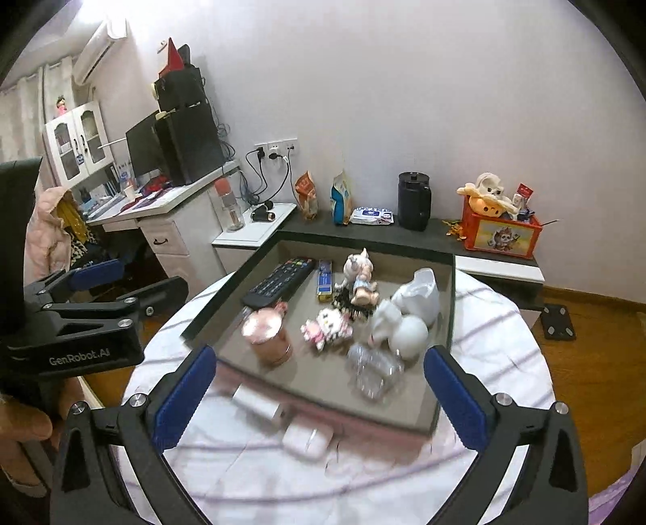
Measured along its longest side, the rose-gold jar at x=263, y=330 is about 0.066 m.
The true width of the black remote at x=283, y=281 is 0.044 m.
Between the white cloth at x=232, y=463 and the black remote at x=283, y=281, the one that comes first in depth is the white cloth.
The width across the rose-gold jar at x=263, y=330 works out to 0.041 m.
